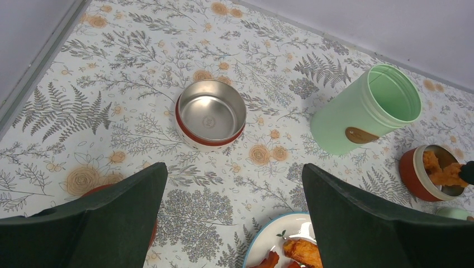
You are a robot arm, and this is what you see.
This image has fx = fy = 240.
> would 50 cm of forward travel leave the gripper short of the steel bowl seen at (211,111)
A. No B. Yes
A. No
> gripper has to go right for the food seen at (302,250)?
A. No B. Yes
B. Yes
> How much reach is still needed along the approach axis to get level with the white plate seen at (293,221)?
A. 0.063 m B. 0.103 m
A. 0.063 m
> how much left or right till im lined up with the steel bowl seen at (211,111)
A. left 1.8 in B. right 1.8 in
A. left 1.8 in
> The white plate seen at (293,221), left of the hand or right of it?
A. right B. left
A. right
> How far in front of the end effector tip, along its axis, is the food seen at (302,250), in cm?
1.7 cm.
